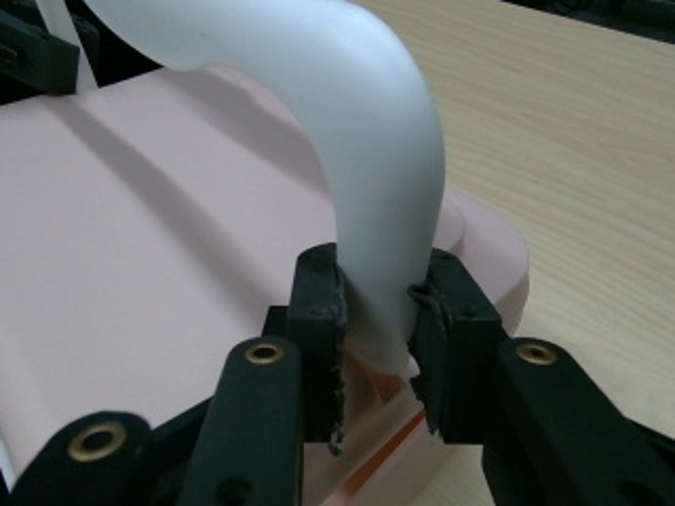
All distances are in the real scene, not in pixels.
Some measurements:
**Question:** Estimate the distance that separates pixel (68, 258) and pixel (355, 416).
**Answer:** Straight line: 99mm.

**Question:** How much distance separates the camera from the handle near (378, 243)?
**Answer:** Roughly 85mm from the viewpoint.

**Question:** How far is the handle near (378, 243) from the lid near (119, 275)?
**Answer:** About 80mm apart.

